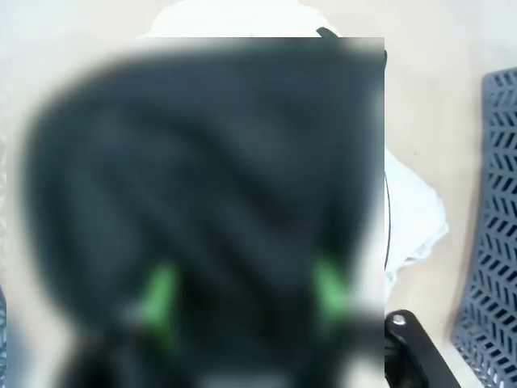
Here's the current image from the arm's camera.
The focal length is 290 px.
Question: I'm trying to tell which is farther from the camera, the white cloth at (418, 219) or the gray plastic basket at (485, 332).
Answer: Ranking the white cloth at (418, 219) and the gray plastic basket at (485, 332) by depth, the farther comes out as the gray plastic basket.

